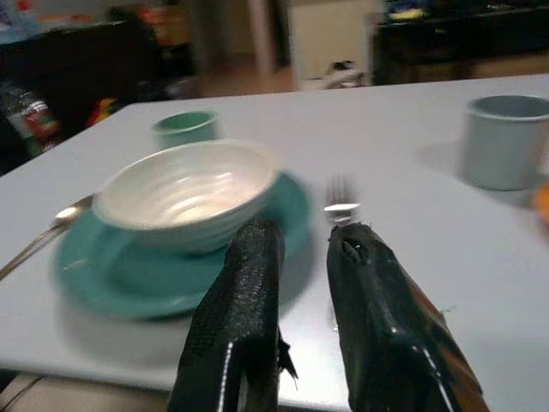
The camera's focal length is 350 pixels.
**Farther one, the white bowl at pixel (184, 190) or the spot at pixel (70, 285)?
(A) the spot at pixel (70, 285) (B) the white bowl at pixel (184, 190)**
(B)

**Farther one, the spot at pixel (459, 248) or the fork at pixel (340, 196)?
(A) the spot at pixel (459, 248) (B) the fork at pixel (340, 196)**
(B)

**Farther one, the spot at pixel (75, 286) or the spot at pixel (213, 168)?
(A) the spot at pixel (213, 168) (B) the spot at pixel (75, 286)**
(A)

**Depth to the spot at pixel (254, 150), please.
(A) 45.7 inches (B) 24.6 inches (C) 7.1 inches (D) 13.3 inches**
(D)

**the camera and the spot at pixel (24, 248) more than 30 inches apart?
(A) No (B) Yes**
(A)

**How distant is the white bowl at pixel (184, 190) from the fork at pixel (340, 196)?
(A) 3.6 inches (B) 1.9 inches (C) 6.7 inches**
(C)

